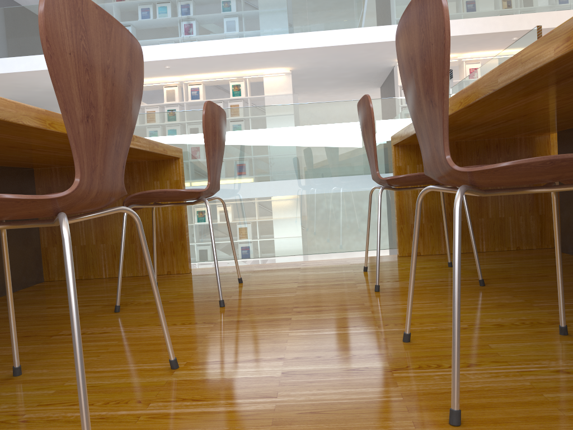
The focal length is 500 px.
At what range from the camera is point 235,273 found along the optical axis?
2.31 metres

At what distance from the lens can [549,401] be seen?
823mm

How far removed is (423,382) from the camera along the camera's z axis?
0.93 metres

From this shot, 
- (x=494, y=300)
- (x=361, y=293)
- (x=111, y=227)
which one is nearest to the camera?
(x=494, y=300)

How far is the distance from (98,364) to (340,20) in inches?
267

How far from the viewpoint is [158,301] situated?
3.47 ft

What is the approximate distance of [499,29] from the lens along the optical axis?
6848 mm

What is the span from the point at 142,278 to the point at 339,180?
1.08m

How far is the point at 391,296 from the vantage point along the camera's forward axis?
1.64 meters

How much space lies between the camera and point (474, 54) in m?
8.03

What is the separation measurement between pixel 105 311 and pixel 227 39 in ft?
19.9

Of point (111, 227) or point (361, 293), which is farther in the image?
point (111, 227)

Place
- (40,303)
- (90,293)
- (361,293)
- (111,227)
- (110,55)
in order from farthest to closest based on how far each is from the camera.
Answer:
(111,227), (90,293), (40,303), (361,293), (110,55)

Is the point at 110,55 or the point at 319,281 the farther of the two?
the point at 319,281

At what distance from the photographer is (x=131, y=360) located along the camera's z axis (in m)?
1.17

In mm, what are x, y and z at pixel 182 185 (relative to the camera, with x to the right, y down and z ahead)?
(-497, -143, 2376)

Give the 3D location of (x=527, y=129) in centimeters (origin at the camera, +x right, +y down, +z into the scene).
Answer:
(100, -35, 206)

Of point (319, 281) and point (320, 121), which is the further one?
point (320, 121)

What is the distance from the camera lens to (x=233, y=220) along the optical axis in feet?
8.26

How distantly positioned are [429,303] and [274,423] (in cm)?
85

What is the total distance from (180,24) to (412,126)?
20.1ft

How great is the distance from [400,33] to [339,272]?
1.34 meters

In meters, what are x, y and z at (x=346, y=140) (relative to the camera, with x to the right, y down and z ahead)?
(0.30, -0.38, 2.51)
